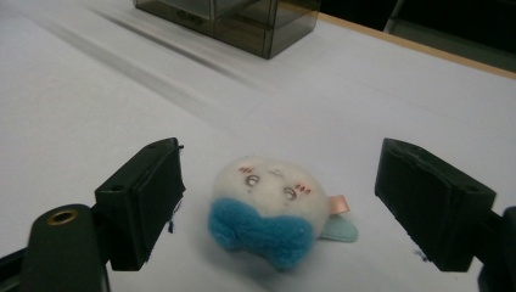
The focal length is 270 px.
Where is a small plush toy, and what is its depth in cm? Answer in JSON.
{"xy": [273, 208], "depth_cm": 13.5}
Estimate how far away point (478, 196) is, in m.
0.064
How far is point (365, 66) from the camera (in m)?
0.324
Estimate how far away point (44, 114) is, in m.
0.209
